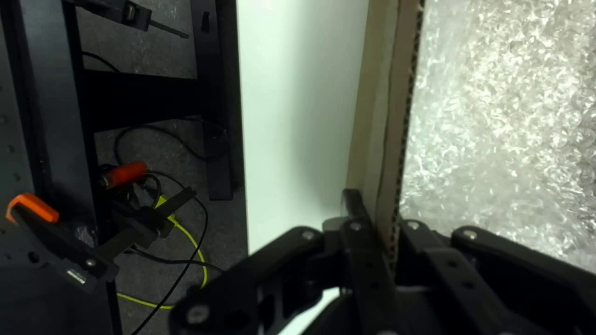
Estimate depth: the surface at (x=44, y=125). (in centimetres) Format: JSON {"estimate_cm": 30.3}
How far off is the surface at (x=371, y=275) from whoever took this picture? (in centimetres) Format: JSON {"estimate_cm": 9.2}
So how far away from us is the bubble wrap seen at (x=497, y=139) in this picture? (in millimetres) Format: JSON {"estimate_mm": 217}
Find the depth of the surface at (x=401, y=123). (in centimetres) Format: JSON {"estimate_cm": 11.4}
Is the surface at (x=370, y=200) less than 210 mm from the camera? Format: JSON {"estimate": true}
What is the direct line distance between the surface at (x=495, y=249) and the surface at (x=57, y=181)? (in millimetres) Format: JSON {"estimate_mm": 351}
